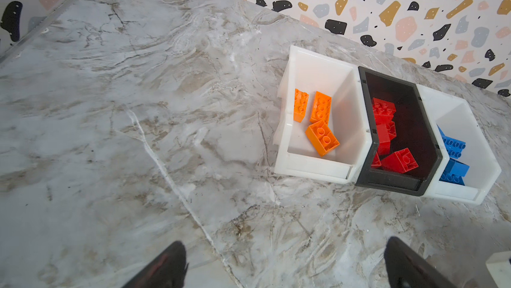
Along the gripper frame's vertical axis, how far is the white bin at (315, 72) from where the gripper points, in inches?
Up: 1.0 inches
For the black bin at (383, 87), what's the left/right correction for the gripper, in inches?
Right: 7.2 inches
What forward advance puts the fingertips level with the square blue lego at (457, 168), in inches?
8.4 inches
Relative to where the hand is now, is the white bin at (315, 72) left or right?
Right
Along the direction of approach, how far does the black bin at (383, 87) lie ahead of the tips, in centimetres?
30.2 centimetres
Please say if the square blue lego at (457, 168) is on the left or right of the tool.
Right
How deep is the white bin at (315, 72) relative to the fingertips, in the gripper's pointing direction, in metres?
0.293 metres
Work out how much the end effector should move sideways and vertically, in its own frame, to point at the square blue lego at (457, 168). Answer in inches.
Right: 11.4 inches; down: 4.1 inches
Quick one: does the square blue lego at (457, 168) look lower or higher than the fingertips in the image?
Higher
